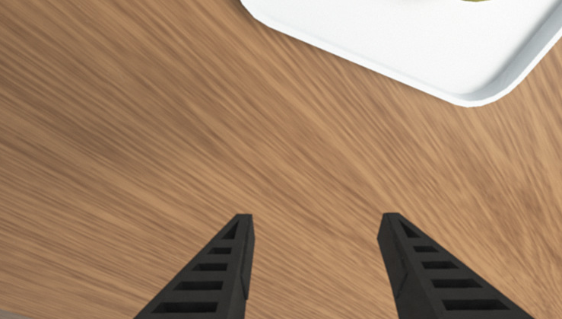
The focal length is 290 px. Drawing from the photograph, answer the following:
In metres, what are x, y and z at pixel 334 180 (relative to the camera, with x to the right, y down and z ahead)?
(0.056, 0.022, 0.291)

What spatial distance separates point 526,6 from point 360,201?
0.209 m

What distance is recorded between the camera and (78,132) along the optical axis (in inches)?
10.23

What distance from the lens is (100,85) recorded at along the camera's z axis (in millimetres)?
234

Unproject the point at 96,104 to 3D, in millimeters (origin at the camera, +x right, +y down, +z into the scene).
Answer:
(-152, -45, 244)

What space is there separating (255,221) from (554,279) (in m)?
0.441

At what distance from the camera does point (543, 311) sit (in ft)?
1.491

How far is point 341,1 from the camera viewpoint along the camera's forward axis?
19.3 cm

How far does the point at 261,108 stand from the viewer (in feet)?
0.801

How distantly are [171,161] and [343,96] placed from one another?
17.0 cm

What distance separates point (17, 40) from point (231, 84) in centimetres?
15.3

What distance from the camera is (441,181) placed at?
29.1cm

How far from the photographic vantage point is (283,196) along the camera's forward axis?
11.99 inches

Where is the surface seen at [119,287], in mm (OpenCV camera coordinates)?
(-222, 176, 407)

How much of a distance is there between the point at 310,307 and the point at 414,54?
1.269 feet

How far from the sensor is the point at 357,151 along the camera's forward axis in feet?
0.884

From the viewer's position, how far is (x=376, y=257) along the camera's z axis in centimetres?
36.8
